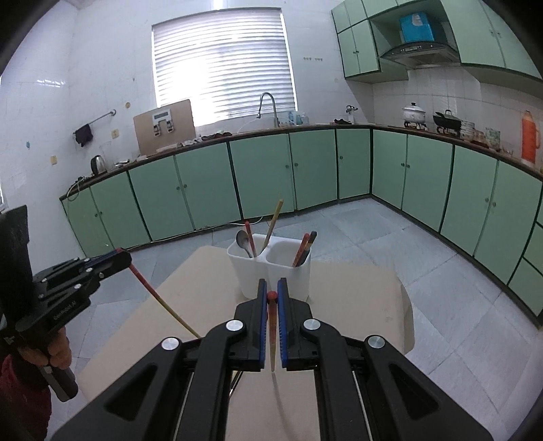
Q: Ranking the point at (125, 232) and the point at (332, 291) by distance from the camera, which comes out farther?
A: point at (125, 232)
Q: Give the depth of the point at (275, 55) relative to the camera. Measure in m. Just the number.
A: 1.64
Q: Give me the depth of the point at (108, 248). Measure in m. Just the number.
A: 1.58
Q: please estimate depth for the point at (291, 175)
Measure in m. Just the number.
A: 1.72
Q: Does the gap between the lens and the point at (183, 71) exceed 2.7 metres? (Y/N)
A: N
